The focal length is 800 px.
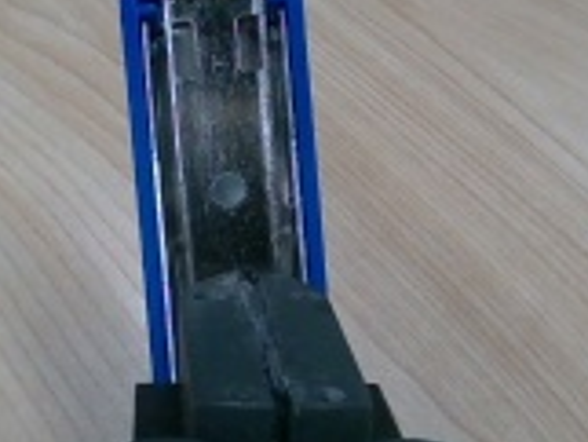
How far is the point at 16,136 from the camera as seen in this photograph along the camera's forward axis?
0.230 m

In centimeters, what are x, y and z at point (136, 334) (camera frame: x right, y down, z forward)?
(-3.8, 2.7, 18.5)

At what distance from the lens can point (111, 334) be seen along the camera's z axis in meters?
0.184

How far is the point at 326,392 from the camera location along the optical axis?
0.255 feet

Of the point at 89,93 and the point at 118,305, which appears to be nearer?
the point at 118,305

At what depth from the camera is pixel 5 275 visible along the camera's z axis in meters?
0.195

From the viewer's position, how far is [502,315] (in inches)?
7.66

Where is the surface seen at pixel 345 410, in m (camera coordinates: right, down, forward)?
(0.005, 0.018, 0.076)

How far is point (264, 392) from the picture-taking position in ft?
0.260

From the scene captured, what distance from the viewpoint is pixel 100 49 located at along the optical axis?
260 millimetres

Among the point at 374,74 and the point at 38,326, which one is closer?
the point at 38,326

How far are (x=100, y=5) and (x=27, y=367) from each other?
14.8 cm

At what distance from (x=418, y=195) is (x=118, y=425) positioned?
0.334 ft

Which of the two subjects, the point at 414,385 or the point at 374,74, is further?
the point at 374,74

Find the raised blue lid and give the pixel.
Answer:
(228,100)

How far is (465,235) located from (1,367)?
12.0 cm

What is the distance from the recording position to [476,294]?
19.8 centimetres

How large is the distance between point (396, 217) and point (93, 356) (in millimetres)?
87
